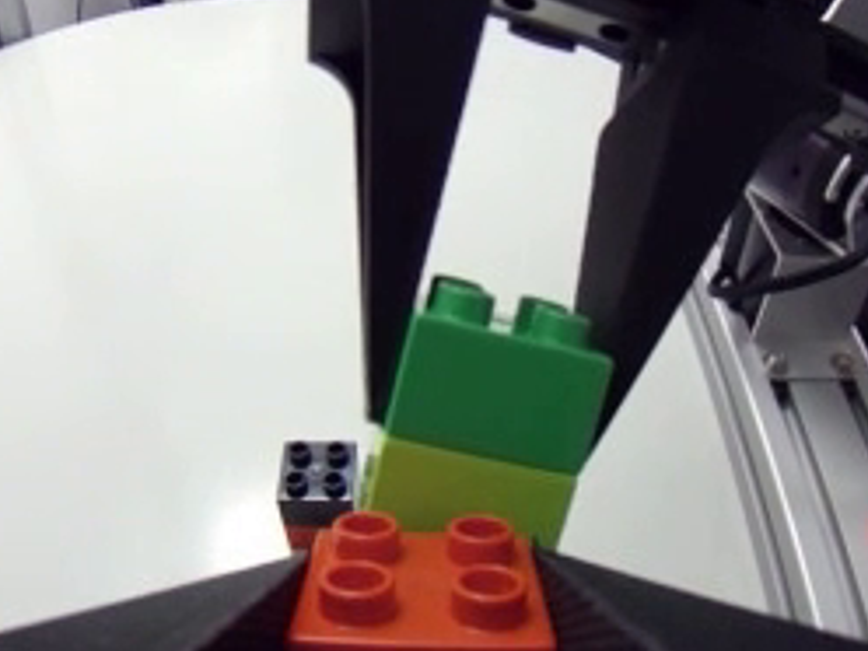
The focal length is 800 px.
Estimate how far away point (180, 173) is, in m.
0.57
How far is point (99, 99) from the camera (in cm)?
66.6
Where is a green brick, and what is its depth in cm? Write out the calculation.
Position in the image: (502, 386)
Endpoints: (403, 351), (600, 400)
Size in the image = √((600 − 403)² + (400 − 351)²) = 203 px
Actual size ≈ 3.0 cm
Depth = focal length × actual size ÷ size in the image = 800 × 3.0 ÷ 203 = 11.8 cm
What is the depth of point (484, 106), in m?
0.62
